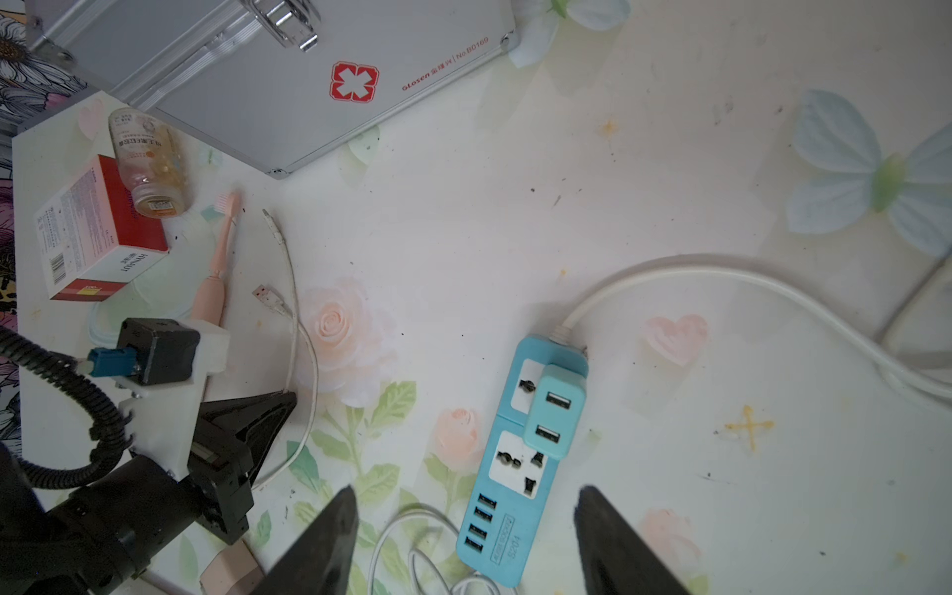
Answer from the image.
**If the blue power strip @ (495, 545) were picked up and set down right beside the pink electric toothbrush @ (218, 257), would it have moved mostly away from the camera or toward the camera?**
away from the camera

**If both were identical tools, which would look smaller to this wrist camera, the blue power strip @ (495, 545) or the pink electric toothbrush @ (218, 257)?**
the pink electric toothbrush

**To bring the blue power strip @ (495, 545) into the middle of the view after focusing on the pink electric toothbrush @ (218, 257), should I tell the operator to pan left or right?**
right

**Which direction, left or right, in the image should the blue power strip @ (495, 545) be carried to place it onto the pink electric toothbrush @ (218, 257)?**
left

